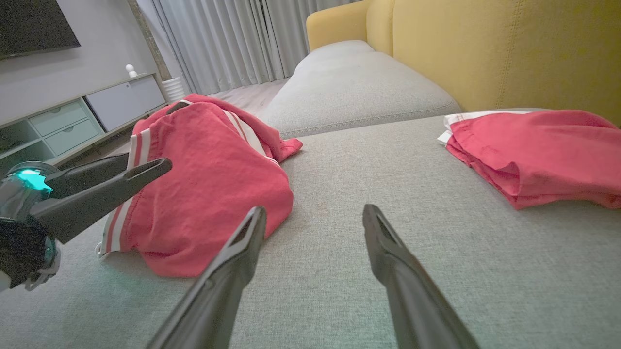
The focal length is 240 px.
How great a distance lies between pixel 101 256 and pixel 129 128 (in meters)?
2.896

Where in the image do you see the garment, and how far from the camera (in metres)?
[213,180], 0.196 metres

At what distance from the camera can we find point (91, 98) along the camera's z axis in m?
1.889

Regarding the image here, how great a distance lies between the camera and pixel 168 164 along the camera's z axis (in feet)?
0.570

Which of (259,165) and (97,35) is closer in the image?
(259,165)

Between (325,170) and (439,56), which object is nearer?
(325,170)

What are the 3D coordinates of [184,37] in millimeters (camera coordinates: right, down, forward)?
(-1793, -2214, 3304)

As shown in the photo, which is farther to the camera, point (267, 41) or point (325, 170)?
point (267, 41)

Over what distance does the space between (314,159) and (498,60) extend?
45.2cm

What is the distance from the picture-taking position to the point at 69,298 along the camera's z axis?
21.0cm

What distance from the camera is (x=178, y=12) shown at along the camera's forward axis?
10.289 ft

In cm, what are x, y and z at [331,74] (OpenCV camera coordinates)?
(7.9, -45.2, 89.9)

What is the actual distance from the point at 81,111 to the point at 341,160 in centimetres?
247.0

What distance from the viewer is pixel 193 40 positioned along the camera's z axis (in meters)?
3.317

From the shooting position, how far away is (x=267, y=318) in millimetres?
162

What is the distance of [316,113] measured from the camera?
23.90 inches

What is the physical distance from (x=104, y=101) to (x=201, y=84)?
6.162 ft

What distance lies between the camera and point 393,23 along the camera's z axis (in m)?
1.293
